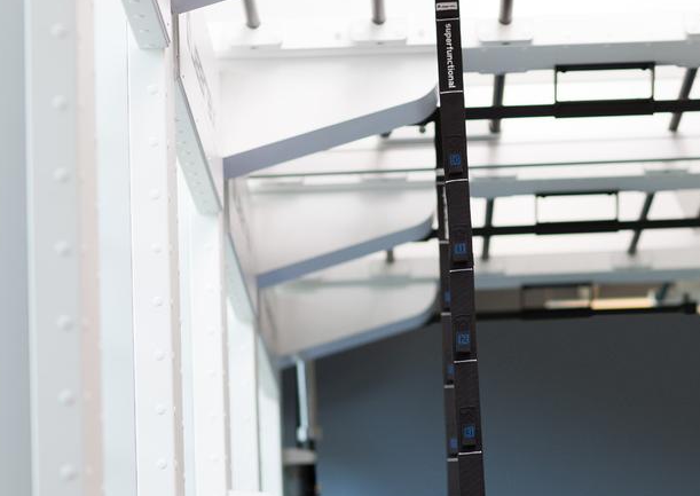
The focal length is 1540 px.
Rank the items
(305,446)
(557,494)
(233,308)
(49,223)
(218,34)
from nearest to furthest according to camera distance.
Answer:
(49,223), (218,34), (233,308), (305,446), (557,494)

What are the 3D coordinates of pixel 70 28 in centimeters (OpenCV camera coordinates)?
(-37, -29, 208)

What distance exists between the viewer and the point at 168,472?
308 centimetres

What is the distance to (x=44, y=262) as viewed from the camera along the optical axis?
2.02m

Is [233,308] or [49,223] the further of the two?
[233,308]

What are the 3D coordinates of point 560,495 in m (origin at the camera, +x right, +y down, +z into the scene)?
(1.50, 1.76, 10.91)

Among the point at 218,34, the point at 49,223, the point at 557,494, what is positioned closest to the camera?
the point at 49,223

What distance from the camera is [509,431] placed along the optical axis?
11.0 m

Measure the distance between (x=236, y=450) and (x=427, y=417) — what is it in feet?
16.9

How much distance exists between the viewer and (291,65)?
196 inches

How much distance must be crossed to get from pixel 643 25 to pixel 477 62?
57cm

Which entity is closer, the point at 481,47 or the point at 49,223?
the point at 49,223

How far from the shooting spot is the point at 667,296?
9.52m

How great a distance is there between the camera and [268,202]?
21.8ft

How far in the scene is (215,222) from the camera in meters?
4.49

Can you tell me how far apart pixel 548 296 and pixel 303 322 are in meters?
2.12

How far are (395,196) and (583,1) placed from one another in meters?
1.54

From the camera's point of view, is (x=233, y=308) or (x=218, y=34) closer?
(x=218, y=34)

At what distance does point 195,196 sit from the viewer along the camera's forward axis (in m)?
4.35

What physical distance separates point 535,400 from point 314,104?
6.52 m

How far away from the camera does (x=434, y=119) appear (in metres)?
5.57

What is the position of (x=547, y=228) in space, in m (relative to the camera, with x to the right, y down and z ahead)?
(0.78, -0.08, 6.06)

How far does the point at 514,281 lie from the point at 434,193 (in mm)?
1773
